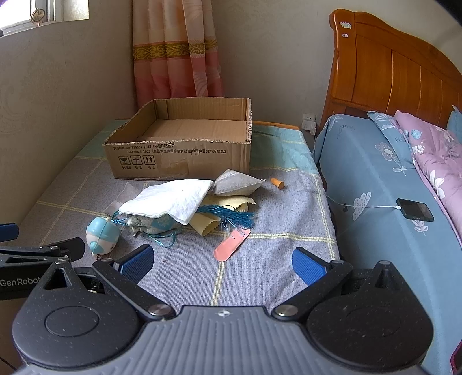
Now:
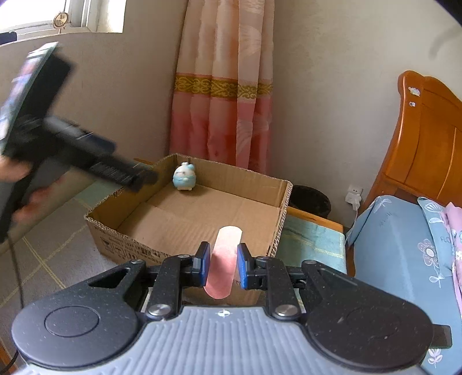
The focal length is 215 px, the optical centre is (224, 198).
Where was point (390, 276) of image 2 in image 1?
[357, 173]
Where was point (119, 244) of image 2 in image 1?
[137, 153]
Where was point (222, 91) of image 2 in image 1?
[176, 51]
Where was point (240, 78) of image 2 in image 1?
[189, 38]
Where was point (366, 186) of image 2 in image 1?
[319, 112]
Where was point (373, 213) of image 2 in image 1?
[329, 130]
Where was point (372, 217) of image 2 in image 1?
[329, 134]
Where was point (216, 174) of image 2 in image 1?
[190, 106]
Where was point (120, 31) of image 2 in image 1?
[87, 17]
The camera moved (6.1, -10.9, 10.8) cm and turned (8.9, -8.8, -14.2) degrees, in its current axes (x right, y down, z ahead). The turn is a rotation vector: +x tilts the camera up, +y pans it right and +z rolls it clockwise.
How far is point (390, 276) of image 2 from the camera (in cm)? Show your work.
Match in image 1: (357, 173)
Lens distortion: too large to triangulate
Estimated depth ≈ 51.3 cm
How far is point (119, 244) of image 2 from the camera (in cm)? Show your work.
Match in image 1: (137, 153)
Lens distortion: too large to triangulate
Estimated depth ≈ 25.1 cm
